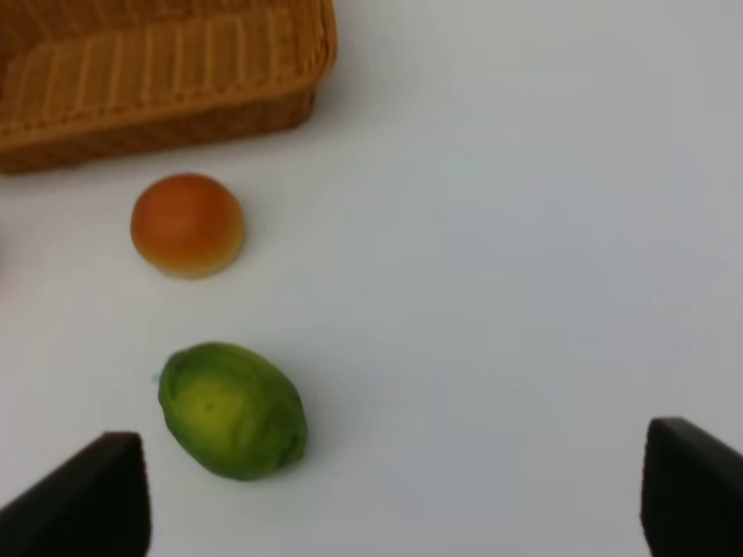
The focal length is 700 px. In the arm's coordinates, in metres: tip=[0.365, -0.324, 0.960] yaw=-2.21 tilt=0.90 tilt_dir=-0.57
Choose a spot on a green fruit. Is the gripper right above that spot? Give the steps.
Green fruit: pixel (233, 411)
Spot straight below the gripper: below the picture
Offset right in the picture ~ -0.083 m
Offset up in the picture ~ 0.074 m
Picture right, in the arm's axes = (cos(yaw), sin(yaw)) = (cos(-2.21), sin(-2.21)) = (-0.597, -0.803)
Picture up, in the arm's axes = (-sin(yaw), cos(yaw)) = (0.803, -0.597)
Move = offset right * picture right + offset up * picture up = -0.083 * (-0.597, -0.803) + 0.074 * (0.803, -0.597) = (0.109, 0.022) m
Target = tip + move = (0.365, -0.324) + (0.109, 0.022) = (0.474, -0.302) m
Length of the move = sqrt(0.109**2 + 0.022**2) = 0.111 m
Lined up (within 0.02 m)? 0.111 >= 0.02, so no
